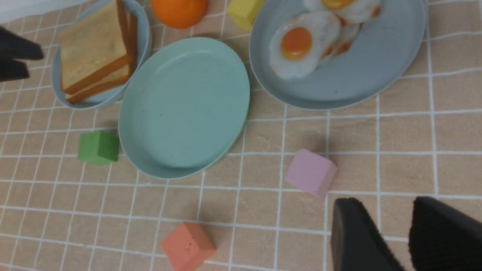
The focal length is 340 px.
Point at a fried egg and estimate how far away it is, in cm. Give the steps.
Position in the image: (303, 40)
Edge pixels: (273, 71), (333, 13)
Apparent size = sqrt((333 - 273)**2 + (71 - 13)**2) = 83 px
True size ~ 8.8 cm
Distance from the camera = focal length * true size / apparent size = 340 * 8.8 / 83 = 36.0 cm
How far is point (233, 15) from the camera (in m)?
0.416
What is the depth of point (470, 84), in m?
0.317
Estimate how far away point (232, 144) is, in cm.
37.9
